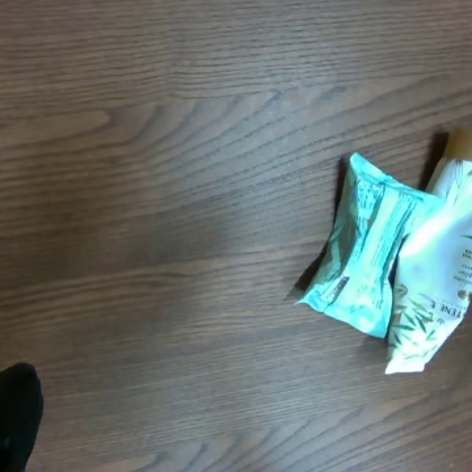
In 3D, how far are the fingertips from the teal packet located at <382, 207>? Distance is 253 millimeters.
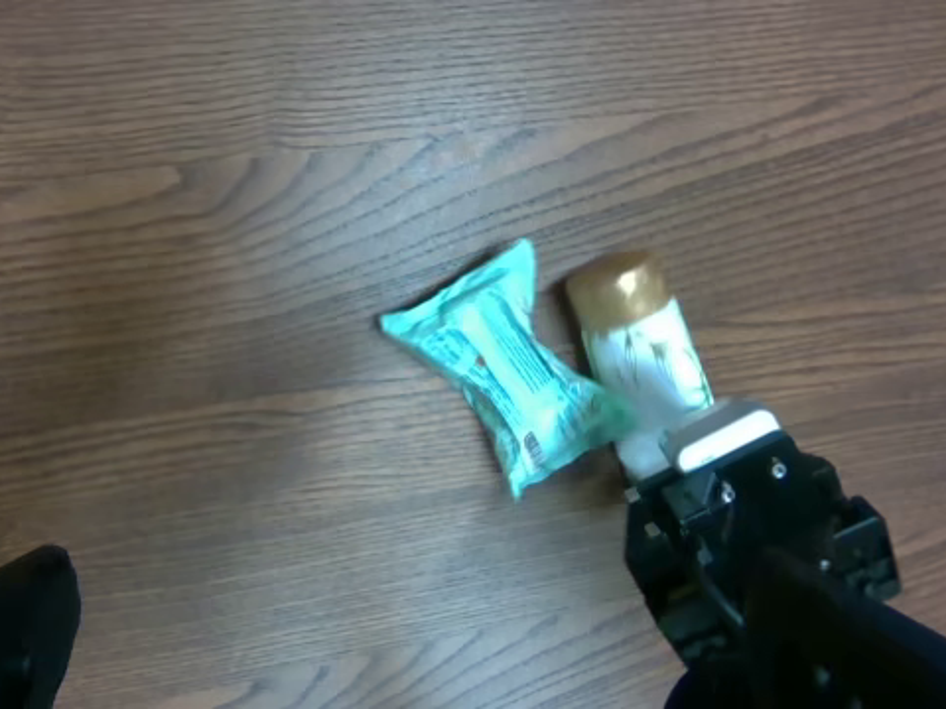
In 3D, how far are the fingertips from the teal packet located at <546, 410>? Distance is 247 millimeters.
